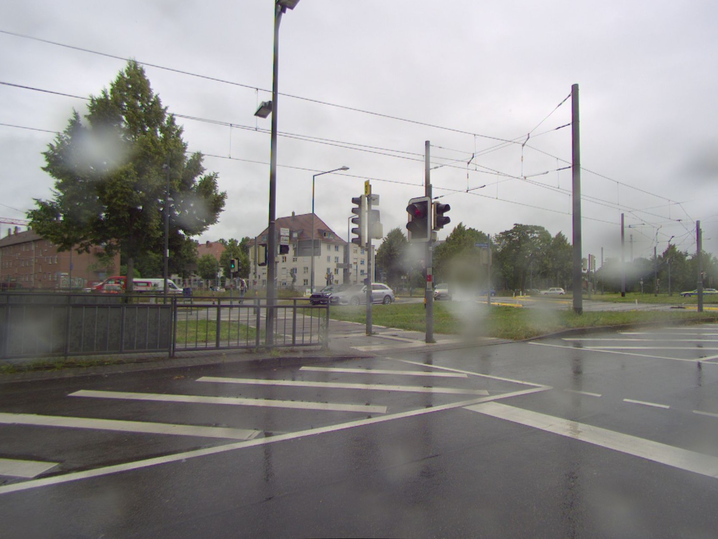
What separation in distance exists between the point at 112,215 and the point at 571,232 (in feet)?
82.5

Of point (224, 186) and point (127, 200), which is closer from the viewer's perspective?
point (127, 200)

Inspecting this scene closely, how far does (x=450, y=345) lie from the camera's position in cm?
944

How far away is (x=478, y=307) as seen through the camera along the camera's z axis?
68.3 feet

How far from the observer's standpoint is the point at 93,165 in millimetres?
25818

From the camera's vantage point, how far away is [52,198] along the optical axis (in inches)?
1028

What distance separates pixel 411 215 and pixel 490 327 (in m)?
3.72

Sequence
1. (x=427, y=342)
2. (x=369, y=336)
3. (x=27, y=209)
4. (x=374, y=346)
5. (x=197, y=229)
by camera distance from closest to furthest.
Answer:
1. (x=374, y=346)
2. (x=427, y=342)
3. (x=369, y=336)
4. (x=27, y=209)
5. (x=197, y=229)

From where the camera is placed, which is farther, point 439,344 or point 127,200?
point 127,200

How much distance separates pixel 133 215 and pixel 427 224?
2474 cm

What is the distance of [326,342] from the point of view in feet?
29.3

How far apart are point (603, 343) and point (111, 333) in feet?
30.8

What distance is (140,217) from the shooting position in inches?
1057

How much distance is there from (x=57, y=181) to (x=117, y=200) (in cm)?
483

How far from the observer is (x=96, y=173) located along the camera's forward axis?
88.1ft

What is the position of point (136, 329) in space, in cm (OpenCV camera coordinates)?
(-343, 89, 677)

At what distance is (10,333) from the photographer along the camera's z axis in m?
6.01

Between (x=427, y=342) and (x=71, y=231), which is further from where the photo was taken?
(x=71, y=231)

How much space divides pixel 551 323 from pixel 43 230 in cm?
2721

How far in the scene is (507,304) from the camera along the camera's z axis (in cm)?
2371

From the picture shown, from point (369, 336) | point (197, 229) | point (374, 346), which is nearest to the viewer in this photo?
point (374, 346)

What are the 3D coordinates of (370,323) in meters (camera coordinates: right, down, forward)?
(0.39, 1.68, 14.45)

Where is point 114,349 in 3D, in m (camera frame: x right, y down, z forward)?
(-3.65, 1.15, 6.56)
